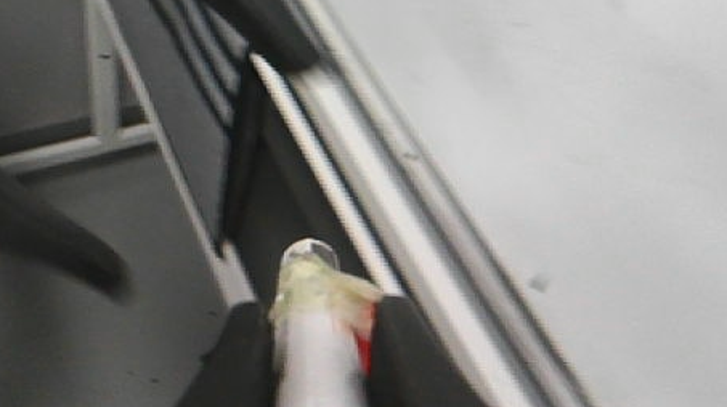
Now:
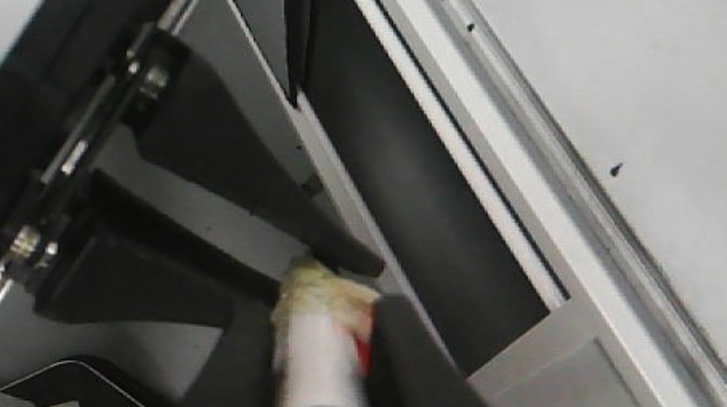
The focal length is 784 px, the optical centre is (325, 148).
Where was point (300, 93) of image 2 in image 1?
[229, 243]
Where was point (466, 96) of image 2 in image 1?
[401, 226]
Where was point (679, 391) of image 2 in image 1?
out of view
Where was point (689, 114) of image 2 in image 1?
[607, 222]
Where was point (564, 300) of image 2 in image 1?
out of view
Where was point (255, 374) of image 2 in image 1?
on the gripper
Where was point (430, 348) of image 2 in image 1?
on the gripper
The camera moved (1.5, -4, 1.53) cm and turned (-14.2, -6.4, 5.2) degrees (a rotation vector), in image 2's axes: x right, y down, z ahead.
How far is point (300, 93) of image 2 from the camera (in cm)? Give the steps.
Match in image 1: (229, 243)
Lens distortion: small
With the camera's turn undone = (229, 243) rotated by (14.2, 6.4, -5.2) degrees = (317, 52)
Parallax in y = 52 - 93 = -41 px
Pixels from centre = 52 - 148 = -96 px
Depth = (focal length × move down - pixels from centre × move ahead) / parallax = (784 × (-4) - (-96) × 1.53) / (-41) = (-3136 - (-146.88)) / (-41) = -2989.12 / (-41) = 72.9 cm
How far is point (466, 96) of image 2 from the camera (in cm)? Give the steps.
Match in image 1: (401, 226)
Lens distortion: small
With the camera's turn undone = (401, 226) rotated by (14.2, 6.4, -5.2) degrees = (490, 19)
Parallax in y = 19 - 96 = -77 px
Pixels from centre = 19 - 148 = -129 px
Depth = (focal length × move down - pixels from centre × move ahead) / parallax = (784 × (-4) - (-129) × 1.53) / (-77) = (-3136 - (-197.37)) / (-77) = -2938.63 / (-77) = 38.2 cm
